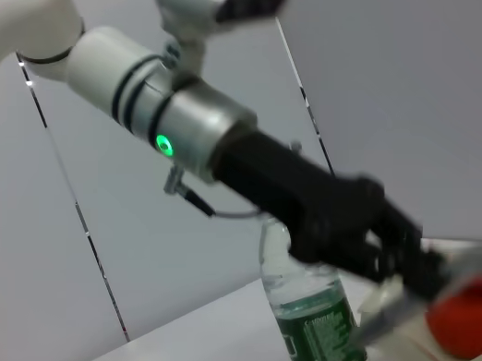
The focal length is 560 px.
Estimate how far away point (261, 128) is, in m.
0.886
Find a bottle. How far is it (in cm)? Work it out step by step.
Position in the image: (307, 297)
Opposite edges: (276, 317), (343, 292)
Size in pixels = √((343 − 276)² + (317 − 292)²) = 72 px
Actual size ≈ 5.6 cm
Depth = focal length × actual size / size in pixels = 560 × 5.6 / 72 = 43.6 cm
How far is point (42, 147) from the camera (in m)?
0.801
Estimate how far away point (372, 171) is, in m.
0.817
